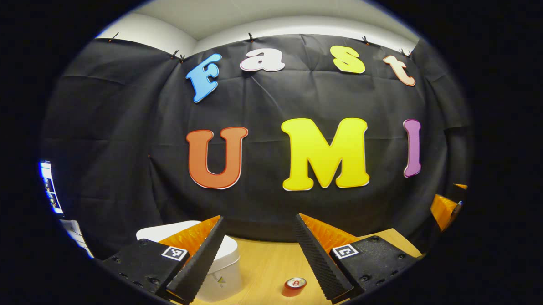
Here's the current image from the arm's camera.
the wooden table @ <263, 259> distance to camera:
42.2 cm
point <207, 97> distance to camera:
62.1 cm
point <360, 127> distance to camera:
47.4 cm
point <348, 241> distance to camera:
7.9 cm
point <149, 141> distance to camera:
59.2 cm
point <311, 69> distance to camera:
54.8 cm
